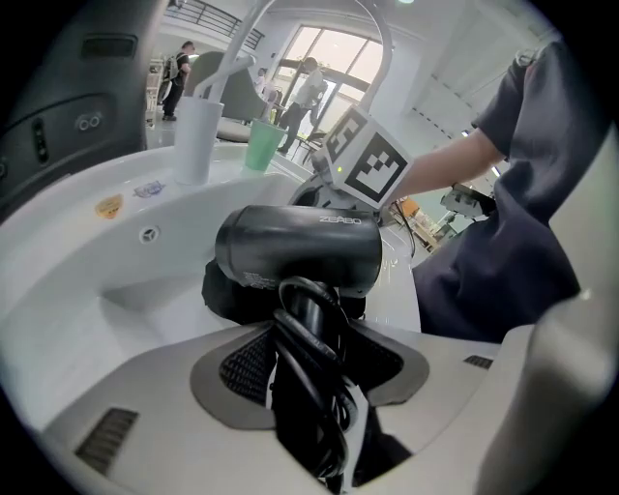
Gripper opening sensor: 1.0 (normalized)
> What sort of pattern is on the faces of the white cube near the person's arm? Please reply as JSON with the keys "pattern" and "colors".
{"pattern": "blocky square marker", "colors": ["black", "white"]}
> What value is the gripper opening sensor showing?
The gripper opening sensor shows 1.0 (normalized).
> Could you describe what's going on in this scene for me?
A black appliance with a bundled cord sits in front of the camera, over a white basin with cups along its edge. Someone in dark clothing stands close by on the right, and other people can be seen further back in a bright room with large windows.
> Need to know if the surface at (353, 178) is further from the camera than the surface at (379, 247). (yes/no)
Yes.
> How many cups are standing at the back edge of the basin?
Two cups
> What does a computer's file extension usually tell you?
It usually tells you what type of file it is, which helps the computer choose a program to open it.
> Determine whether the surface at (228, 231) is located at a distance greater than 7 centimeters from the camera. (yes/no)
Yes.
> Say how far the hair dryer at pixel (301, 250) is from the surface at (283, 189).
Around 28.1 centimeters.
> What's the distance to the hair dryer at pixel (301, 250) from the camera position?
Around 10.3 centimeters.
